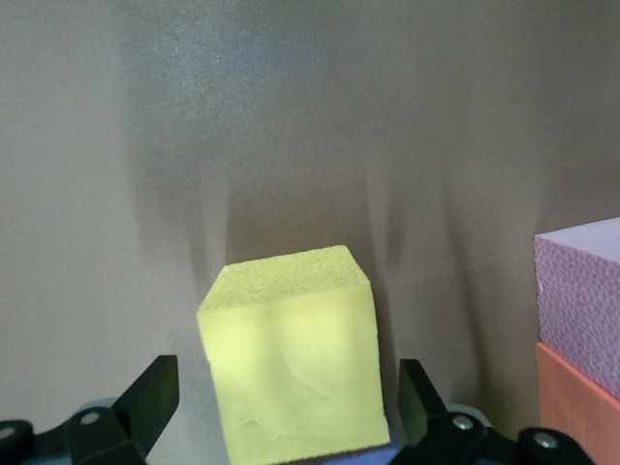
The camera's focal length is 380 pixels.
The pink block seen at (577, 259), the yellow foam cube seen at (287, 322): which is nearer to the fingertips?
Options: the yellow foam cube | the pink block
the yellow foam cube
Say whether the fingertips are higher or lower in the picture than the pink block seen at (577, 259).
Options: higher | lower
lower
